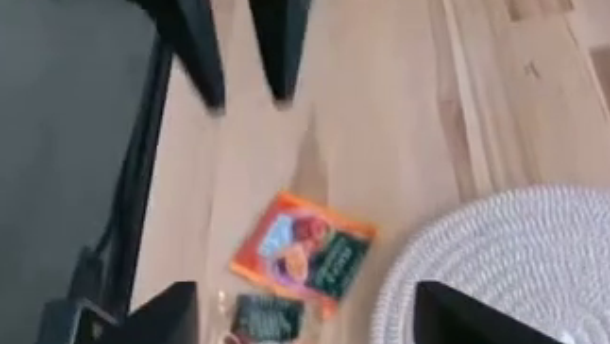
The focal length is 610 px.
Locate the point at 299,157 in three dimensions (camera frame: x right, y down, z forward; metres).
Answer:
(-0.005, -0.010, 0.434)

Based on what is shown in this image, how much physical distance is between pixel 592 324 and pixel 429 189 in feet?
0.397

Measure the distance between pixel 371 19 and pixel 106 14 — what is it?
1.689m

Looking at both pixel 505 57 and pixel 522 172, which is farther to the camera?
pixel 505 57

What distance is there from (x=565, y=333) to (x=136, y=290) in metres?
0.259

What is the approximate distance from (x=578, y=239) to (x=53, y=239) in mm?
1386

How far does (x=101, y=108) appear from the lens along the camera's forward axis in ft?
5.651

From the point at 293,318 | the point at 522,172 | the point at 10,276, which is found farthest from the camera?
the point at 10,276

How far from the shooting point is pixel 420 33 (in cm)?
47.7

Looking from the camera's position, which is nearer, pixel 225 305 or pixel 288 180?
pixel 225 305

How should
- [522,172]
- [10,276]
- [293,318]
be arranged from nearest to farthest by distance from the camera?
[293,318]
[522,172]
[10,276]

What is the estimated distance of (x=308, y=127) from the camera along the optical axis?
1.470 ft

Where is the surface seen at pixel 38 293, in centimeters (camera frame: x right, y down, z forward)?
(-63.6, 29.0, 139.8)

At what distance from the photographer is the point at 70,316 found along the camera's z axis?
0.337 metres

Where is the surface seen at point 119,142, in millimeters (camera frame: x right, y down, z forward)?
(-503, -79, 1626)

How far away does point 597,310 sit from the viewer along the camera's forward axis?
0.326 metres

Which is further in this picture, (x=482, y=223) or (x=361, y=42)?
(x=361, y=42)

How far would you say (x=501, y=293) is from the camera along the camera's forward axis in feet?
1.120

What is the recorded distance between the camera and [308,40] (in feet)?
1.642

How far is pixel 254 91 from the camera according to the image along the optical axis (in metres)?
0.480

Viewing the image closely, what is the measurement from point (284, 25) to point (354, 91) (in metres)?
0.203

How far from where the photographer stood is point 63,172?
1.609 metres

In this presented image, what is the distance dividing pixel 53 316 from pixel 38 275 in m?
1.214
